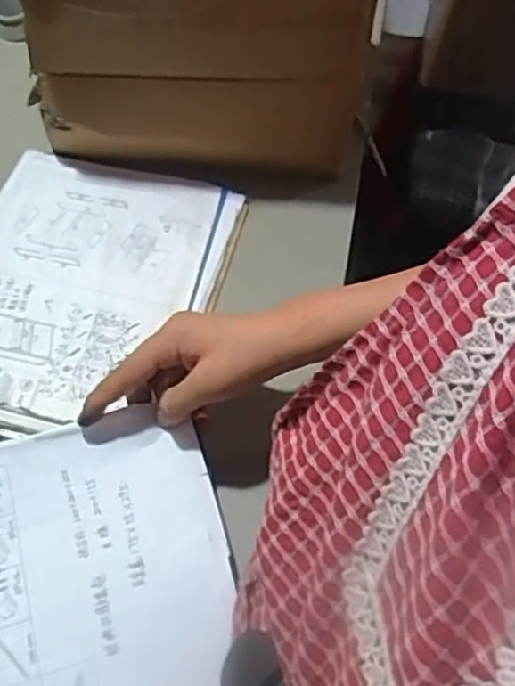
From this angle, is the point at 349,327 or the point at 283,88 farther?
the point at 283,88

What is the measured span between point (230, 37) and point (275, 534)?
0.427 m

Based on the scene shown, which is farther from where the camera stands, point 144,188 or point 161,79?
point 144,188

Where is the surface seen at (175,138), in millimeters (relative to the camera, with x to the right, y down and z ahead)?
(-81, -201, 627)

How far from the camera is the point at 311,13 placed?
1.751 feet

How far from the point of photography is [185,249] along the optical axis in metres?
0.612

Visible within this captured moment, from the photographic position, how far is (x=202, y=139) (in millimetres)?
630

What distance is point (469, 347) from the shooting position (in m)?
0.226

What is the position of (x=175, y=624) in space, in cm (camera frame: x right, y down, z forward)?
(-5.4, 18.1, 44.7)

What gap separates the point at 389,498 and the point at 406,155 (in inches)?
36.61

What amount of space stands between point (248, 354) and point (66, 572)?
0.628 feet

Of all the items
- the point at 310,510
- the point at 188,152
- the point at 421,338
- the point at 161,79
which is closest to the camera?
the point at 421,338

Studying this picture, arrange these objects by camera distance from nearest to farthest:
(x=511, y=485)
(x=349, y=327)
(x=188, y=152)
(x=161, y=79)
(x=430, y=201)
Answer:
(x=511, y=485)
(x=349, y=327)
(x=161, y=79)
(x=188, y=152)
(x=430, y=201)

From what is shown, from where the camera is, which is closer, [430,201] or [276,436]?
[276,436]

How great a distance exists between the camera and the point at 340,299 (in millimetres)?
473

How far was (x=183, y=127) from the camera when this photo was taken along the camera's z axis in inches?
24.30

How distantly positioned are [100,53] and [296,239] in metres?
0.248

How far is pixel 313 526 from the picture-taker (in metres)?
0.299

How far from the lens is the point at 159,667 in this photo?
437mm

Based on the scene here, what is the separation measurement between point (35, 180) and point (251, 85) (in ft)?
0.780

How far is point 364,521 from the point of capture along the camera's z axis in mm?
259

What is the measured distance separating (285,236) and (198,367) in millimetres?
234

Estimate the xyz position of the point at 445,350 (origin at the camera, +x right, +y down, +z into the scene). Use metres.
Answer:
(0.064, 0.002, 0.233)
